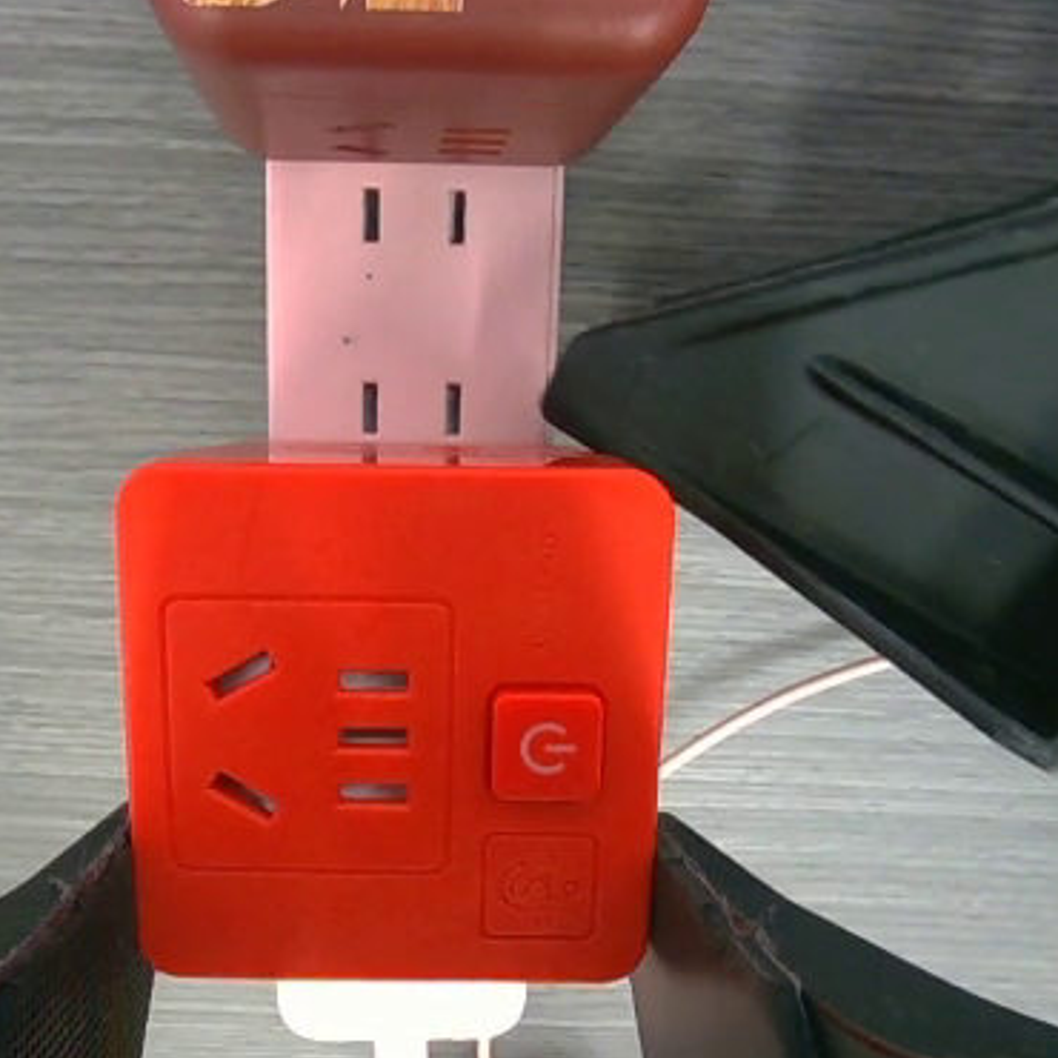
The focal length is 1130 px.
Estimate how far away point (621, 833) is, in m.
0.12
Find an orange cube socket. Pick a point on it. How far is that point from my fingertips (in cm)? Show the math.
Where the fingertips would meet: at (406, 819), depth ≈ 14.9 cm
Orange cube socket: at (393, 667), depth ≈ 11.9 cm
Forward = object depth - fingertip depth = 11.9 - 14.9 = -3.0 cm
Right of the fingertips ≈ -0.1 cm
Down from the fingertips ≈ -2.0 cm
Total distance = √(forward² + right² + down²) = √((-3.0)² + (-0.1)² + (-2.0)²) = 3.6 cm
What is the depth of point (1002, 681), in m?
0.13
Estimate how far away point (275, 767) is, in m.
0.12
